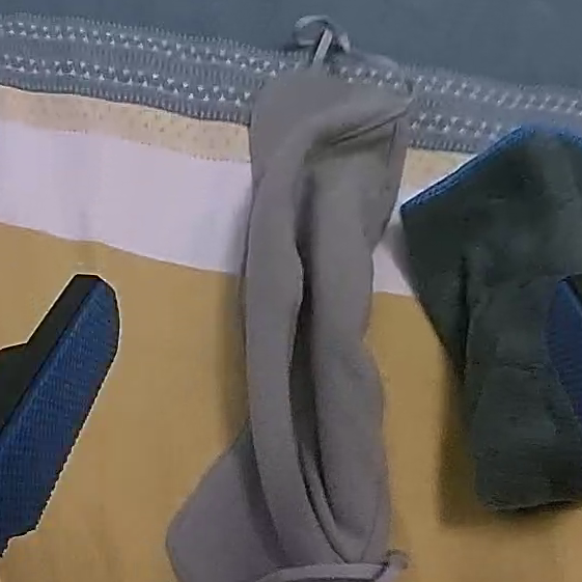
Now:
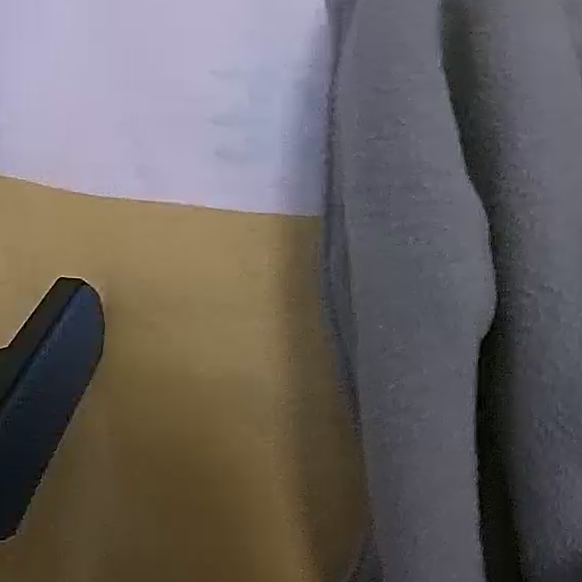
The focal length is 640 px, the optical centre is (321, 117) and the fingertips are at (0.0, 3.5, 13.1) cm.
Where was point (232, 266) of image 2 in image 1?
[197, 294]
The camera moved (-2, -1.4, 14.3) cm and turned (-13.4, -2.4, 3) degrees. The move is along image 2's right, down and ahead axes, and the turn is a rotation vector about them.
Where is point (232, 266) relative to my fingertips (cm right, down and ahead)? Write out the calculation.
In image 1: (197, 294)
Lens distortion: small
Without the rotation = (197, 294) rotated by (13.4, 2.4, -3) degrees = (234, 145)
Shift in y = 145 - 266 = -121 px
Pixels from centre = 145 - 117 = 28 px
Depth = (focal length × move down - pixels from centre × move ahead) / shift = (640 × (-1.4) - 28 × 14.3) / (-121) = (-896 - 400.4) / (-121) = -1296.4 / (-121) = 10.7 cm
Right of the camera = (x - centre x) × depth / focal length = (232 - 321) × 10.7 / 640 = -1.5 cm
Down from the camera = (y - centre y) × depth / focal length = (266 - 117) × 10.7 / 640 = 2.5 cm
Offset = (right, down, depth) - fingertips = (-1.5, 2.5, 10.7) - (0.0, 3.5, 13.1) = (-1.5, -1.0, -2.4) cm
Is that point where the fingertips would close? maybe
